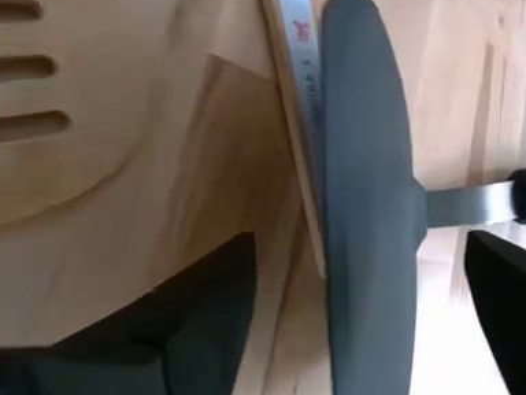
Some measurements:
[request] How far apart are the fingertips and the slotted wooden turner near (4, 103)? Roughly is fine.
[reply] Approx. 87 millimetres
